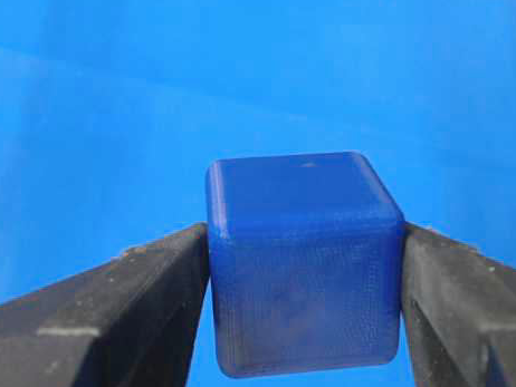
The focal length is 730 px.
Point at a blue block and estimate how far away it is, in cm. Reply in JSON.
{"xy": [303, 260], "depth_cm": 13.7}
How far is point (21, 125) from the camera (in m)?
0.477
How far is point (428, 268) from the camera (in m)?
0.116
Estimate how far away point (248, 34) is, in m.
0.572
